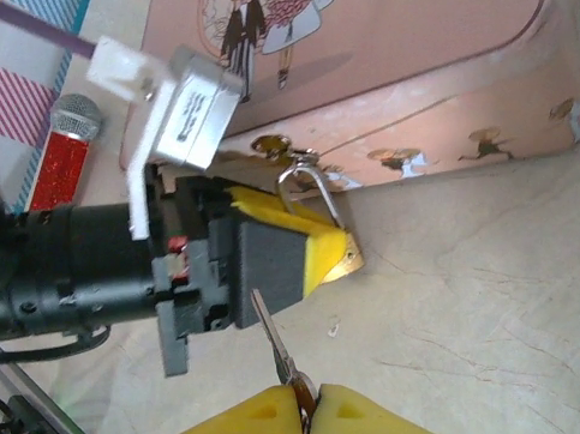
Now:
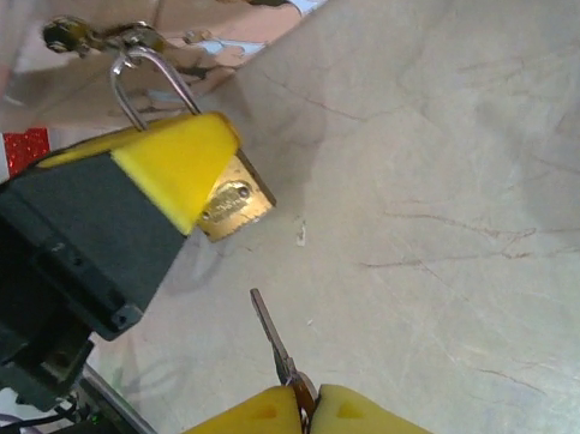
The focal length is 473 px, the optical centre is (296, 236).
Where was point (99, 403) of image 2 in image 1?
[39, 422]
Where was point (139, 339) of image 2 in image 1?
[124, 372]
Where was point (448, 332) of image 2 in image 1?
[429, 417]
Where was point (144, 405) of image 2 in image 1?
[104, 431]
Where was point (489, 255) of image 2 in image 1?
[467, 375]
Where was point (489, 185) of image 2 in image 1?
[476, 335]
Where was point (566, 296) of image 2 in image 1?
[506, 408]
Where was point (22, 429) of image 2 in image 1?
out of view
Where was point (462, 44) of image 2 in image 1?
[479, 255]
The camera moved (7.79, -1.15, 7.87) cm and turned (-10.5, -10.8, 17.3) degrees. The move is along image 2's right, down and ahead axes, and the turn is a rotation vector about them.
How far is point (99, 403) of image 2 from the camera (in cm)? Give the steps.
In image 1: (39, 422)
Lens distortion: small
Corrected for the turn = (39, 422) rotated by (10.5, 10.8, -17.3) degrees = (200, 366)
Disparity in x = 200 - 99 = 101 px
Pixels from centre = 200 - 296 = -96 px
Depth = (focal length * move right - pixels from centre * move ahead) / disparity = (473 * 7.79 - (-96) * 7.87) / 101 = (3684.67 - (-755.52)) / 101 = 4440.19 / 101 = 44.0 cm
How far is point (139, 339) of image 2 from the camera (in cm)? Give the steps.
In image 1: (124, 372)
Lens distortion: small
Corrected for the turn = (124, 372) rotated by (10.5, 10.8, -17.3) degrees = (254, 307)
Disparity in x = 254 - 139 = 115 px
Pixels from centre = 254 - 296 = -42 px
Depth = (focal length * move right - pixels from centre * move ahead) / disparity = (473 * 7.79 - (-42) * 7.87) / 115 = (3684.67 - (-330.54)) / 115 = 4015.21 / 115 = 34.9 cm
